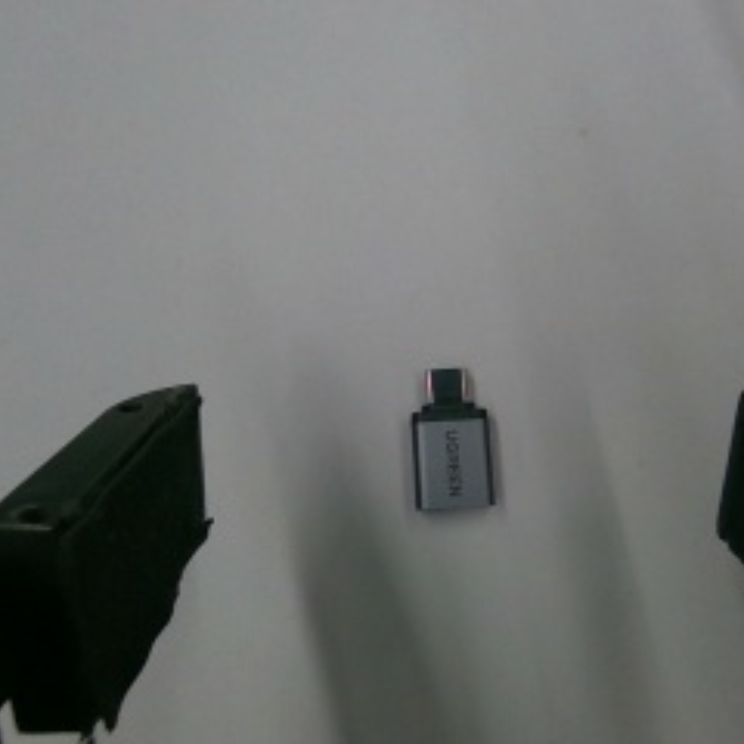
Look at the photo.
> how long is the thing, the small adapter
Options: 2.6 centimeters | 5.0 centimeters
2.6 centimeters
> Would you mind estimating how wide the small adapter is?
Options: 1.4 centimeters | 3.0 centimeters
1.4 centimeters
